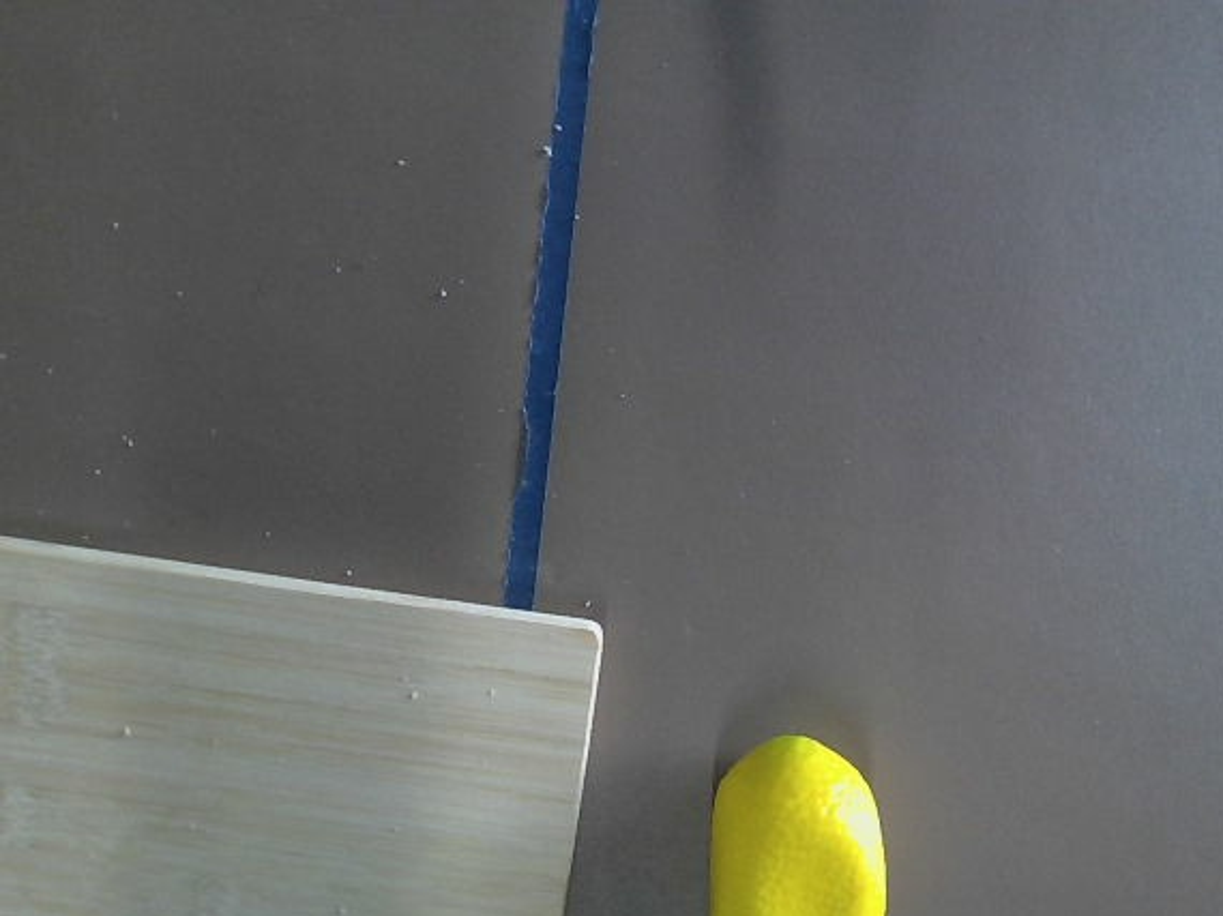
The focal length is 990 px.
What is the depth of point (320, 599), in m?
0.313
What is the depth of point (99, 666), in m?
0.310
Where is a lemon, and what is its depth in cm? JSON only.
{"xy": [799, 867], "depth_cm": 29.0}
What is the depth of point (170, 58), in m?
0.317
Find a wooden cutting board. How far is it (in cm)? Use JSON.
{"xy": [288, 794], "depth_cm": 31.6}
